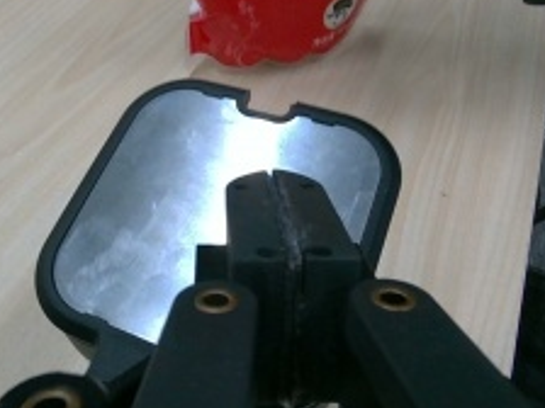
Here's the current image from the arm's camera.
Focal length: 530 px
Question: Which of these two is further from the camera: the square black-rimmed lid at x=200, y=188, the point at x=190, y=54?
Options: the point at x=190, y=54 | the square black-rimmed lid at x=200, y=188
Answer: the point at x=190, y=54

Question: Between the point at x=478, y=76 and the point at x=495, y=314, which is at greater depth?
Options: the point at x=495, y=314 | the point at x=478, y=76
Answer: the point at x=478, y=76

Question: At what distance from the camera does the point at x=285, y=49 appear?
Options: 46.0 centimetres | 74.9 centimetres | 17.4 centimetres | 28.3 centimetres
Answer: 28.3 centimetres

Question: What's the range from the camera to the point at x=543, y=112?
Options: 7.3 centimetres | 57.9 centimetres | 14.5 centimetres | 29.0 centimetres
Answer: 29.0 centimetres

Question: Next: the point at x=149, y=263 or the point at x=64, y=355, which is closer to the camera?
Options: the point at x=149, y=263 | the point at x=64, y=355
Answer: the point at x=149, y=263

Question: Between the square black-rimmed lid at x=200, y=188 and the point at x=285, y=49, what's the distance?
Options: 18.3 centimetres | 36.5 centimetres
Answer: 18.3 centimetres

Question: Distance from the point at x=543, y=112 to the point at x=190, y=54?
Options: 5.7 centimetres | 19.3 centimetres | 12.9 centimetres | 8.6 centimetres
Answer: 19.3 centimetres

